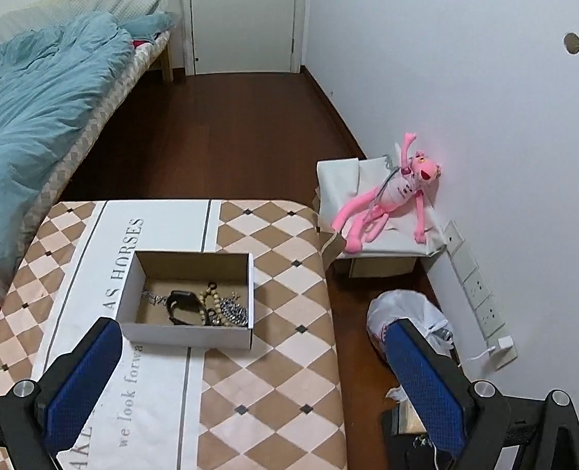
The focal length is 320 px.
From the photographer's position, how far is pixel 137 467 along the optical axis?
0.925 feet

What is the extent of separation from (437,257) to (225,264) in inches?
29.47

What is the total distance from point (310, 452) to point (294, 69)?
261.7cm

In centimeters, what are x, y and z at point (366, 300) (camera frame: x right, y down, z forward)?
(25.3, 21.3, 100.5)

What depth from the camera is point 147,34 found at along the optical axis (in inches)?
57.93

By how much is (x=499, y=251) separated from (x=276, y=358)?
1.989 ft

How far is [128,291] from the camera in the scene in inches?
15.70

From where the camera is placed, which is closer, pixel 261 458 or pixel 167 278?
pixel 261 458

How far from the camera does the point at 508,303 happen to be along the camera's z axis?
62.5 centimetres

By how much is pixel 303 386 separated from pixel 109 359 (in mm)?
352

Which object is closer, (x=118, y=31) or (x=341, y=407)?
(x=341, y=407)

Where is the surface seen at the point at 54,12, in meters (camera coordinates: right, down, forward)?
(-1.616, -1.618, 1.365)

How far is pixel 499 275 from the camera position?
0.662 metres

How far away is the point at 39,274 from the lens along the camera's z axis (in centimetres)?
44.3

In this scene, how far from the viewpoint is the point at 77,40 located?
1.158 meters

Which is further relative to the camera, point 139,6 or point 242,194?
point 139,6

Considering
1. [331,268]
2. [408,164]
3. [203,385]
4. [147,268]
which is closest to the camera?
[203,385]

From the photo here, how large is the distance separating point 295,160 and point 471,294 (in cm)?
103.4

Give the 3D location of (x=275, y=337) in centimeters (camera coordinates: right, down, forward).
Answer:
(-1.8, 14.6, 43.9)

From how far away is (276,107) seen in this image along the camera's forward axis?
192.0 cm

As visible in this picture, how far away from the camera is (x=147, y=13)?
5.325 feet

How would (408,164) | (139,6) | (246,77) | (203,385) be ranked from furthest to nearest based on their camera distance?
(246,77), (139,6), (408,164), (203,385)

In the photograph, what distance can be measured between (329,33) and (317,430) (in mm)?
1998
